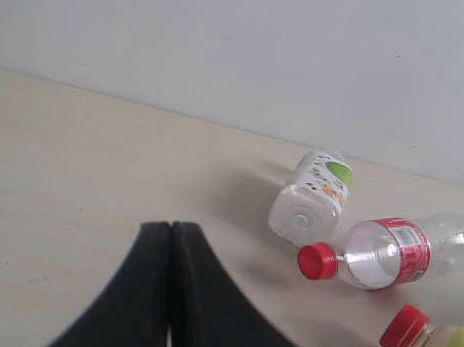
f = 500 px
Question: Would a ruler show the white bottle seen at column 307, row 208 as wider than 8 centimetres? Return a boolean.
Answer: false

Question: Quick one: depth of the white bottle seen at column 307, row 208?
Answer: 490 millimetres

